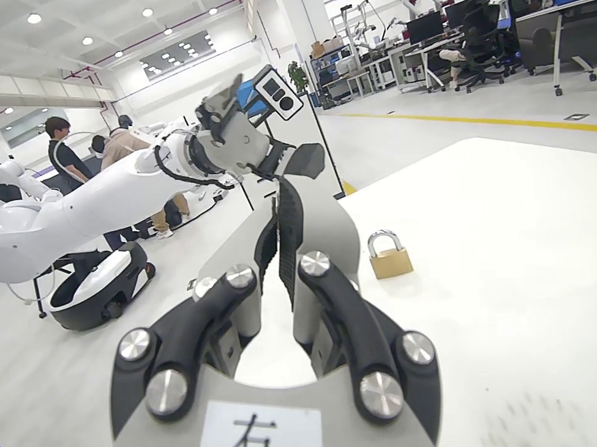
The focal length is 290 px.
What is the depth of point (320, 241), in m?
0.096
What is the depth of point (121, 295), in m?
2.291
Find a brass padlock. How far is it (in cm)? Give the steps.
Pixel: (388, 263)
Edge pixels: (370, 259), (404, 248)
Span in pixels = √((404 − 370)² + (259 − 248)²) = 36 px
True span ≈ 4.1 cm
Distance from the camera = focal length × true span / span in pixels = 290 × 4.1 / 36 = 33.0 cm
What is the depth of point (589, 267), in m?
0.248
